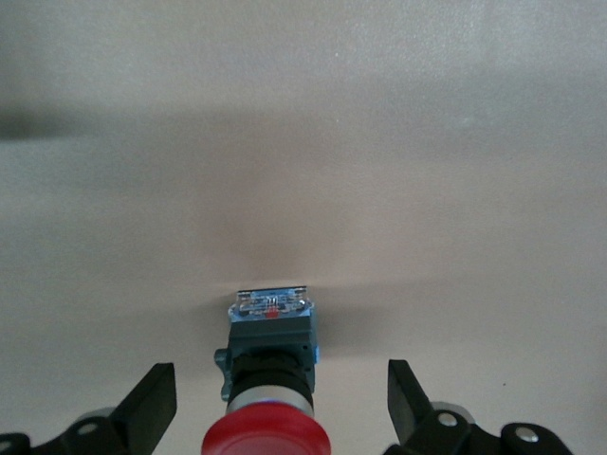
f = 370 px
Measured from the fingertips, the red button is 2.6 inches away.
